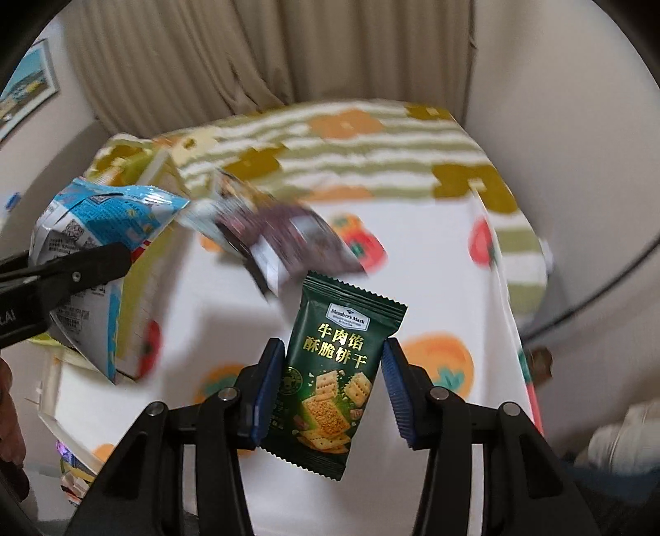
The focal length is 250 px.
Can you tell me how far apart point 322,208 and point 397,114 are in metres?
0.82

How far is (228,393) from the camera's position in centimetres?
7.4

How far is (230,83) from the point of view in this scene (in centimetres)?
90.2

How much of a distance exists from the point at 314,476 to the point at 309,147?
2.723 feet

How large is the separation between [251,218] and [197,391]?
0.18 meters

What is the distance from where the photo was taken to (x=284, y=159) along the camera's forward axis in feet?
2.33

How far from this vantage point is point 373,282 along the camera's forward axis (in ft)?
0.85

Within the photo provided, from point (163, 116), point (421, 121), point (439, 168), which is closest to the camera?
point (439, 168)

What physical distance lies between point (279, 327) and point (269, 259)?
2.92 inches

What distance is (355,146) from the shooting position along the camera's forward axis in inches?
28.29

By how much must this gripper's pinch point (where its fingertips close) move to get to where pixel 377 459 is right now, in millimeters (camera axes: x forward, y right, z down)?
(38, 37, 109)

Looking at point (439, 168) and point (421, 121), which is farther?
point (421, 121)

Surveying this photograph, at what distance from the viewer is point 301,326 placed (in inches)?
4.34

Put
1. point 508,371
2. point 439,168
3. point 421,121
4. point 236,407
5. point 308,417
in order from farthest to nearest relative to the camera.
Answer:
point 421,121 > point 439,168 > point 508,371 > point 308,417 > point 236,407

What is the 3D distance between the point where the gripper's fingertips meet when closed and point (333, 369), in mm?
26

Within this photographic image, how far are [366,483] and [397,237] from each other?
259 millimetres

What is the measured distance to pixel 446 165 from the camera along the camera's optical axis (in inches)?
24.50

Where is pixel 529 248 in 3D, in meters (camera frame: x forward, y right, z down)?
(0.437, 0.447, -0.077)

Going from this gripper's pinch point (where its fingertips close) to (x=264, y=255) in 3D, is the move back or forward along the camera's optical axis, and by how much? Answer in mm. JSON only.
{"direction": "forward", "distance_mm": 77}

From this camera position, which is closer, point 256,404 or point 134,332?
point 256,404

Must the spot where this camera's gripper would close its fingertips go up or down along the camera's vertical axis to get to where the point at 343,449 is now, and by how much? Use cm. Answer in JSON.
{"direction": "down", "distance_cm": 3.5}

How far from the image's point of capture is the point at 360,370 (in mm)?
104

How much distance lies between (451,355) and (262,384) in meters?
0.19

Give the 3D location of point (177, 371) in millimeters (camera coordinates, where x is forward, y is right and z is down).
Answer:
(226, -166, 97)

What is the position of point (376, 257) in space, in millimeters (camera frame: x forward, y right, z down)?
(276, 51, -27)

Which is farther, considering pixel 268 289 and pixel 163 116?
pixel 163 116

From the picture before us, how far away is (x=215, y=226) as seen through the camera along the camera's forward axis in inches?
9.24
